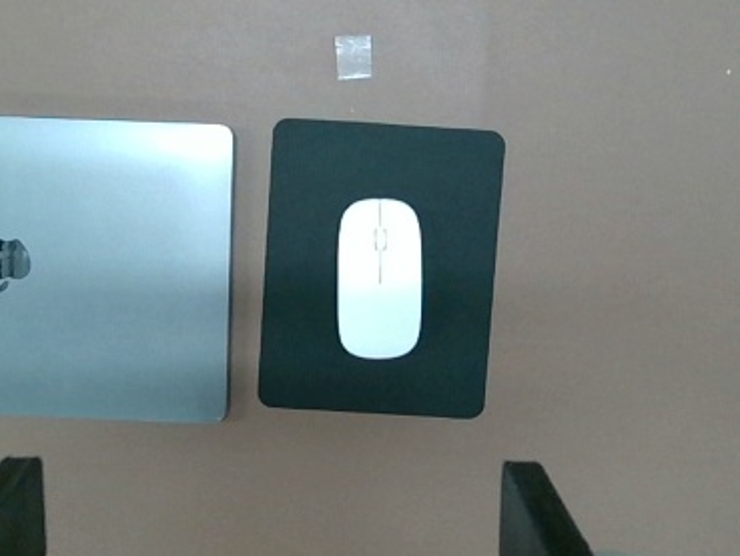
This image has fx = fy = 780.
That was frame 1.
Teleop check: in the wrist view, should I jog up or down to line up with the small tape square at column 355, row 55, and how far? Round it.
Looks like 12 cm up.

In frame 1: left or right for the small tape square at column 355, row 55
I'd say right.

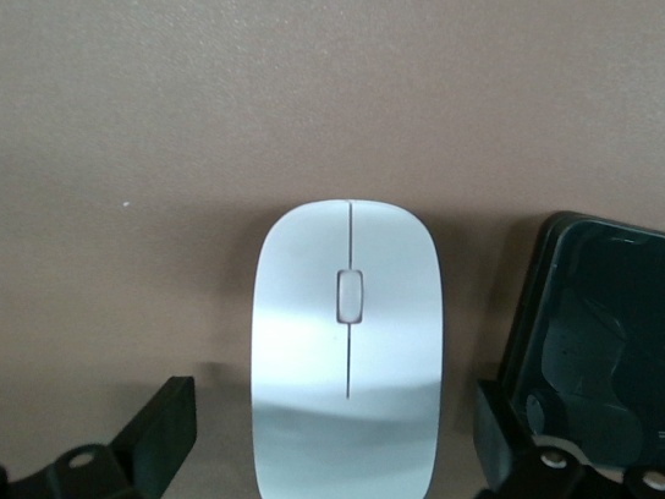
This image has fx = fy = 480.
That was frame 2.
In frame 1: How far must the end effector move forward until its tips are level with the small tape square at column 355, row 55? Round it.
About 39 cm along the axis.

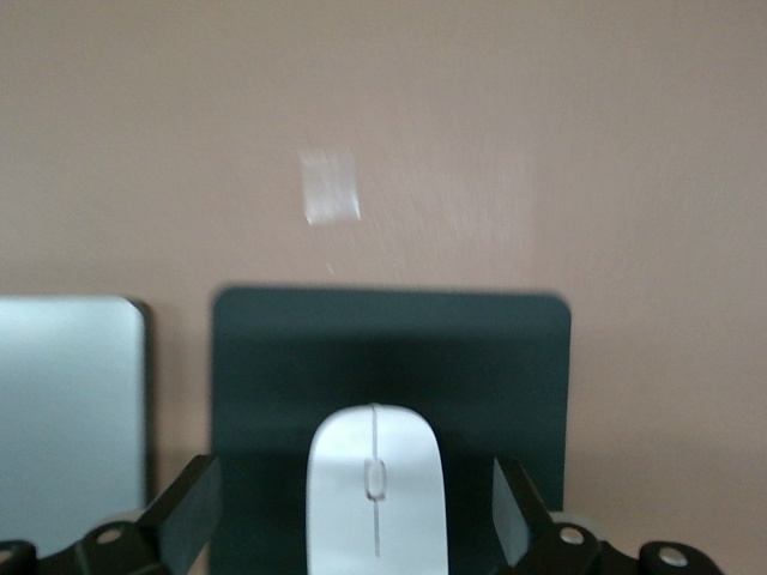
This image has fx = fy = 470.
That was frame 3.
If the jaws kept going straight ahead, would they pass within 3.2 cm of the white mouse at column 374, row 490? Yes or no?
Yes

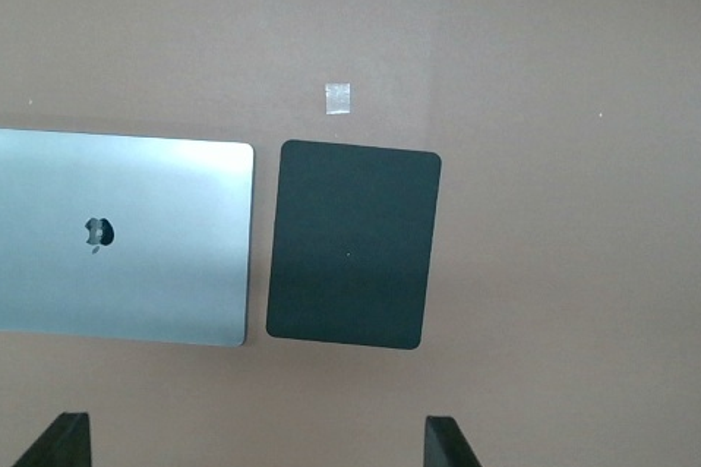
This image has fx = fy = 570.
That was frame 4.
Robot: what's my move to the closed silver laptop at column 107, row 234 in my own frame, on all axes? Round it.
18 cm left, 1 cm up and 41 cm forward in the gripper frame.

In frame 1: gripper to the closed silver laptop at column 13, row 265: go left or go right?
Left!

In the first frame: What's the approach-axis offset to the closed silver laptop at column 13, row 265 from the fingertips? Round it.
37 cm more.

